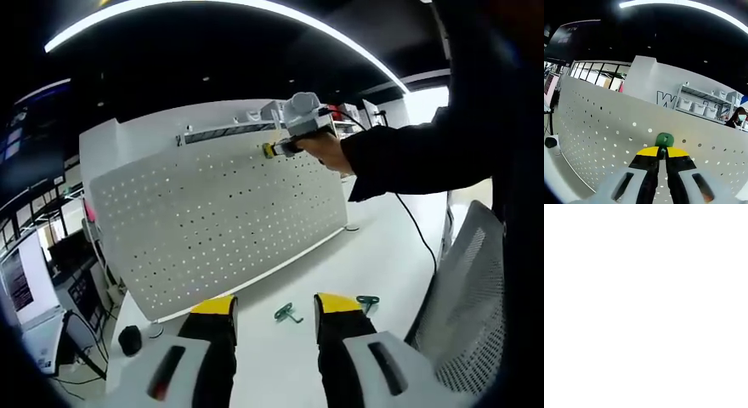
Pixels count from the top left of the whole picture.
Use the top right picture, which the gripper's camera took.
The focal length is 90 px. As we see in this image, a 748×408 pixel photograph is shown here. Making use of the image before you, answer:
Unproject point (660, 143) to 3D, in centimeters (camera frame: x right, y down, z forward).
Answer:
(1.8, 5.7, 11.5)

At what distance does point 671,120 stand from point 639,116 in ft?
0.15

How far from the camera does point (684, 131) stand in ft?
0.36

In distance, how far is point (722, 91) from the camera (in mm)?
1767

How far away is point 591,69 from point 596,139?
563.0 centimetres

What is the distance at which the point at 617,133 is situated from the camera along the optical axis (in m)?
0.14

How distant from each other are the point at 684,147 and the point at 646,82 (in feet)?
8.50

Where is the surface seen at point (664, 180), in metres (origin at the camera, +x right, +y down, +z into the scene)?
(0.025, 0.135, 0.109)

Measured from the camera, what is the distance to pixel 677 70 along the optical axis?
8.546 ft

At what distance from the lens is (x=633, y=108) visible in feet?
0.44

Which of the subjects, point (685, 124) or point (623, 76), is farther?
point (623, 76)

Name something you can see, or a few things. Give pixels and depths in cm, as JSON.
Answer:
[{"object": "green hook", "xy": [664, 139], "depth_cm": 11.5}, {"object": "pegboard", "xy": [605, 123], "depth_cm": 14.9}]

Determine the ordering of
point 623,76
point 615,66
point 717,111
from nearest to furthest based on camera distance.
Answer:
1. point 717,111
2. point 623,76
3. point 615,66

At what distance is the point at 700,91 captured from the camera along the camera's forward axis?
1877 millimetres

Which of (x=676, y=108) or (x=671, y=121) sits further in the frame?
(x=676, y=108)

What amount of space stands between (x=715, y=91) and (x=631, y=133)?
295.1 centimetres

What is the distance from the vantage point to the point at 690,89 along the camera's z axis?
2.02 metres

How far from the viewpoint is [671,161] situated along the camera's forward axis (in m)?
0.07
